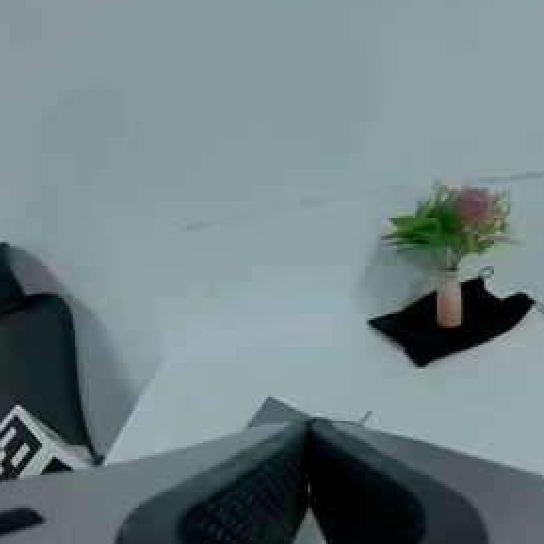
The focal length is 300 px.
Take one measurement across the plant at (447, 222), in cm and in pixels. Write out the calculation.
Real size ≈ 17.6 cm
Edges: (445, 271), (450, 188)
Size in the image = sqrt((450 - 445)^2 + (271 - 188)^2) = 83 px
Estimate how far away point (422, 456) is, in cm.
7.8
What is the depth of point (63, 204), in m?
0.576
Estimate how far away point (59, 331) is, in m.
0.574
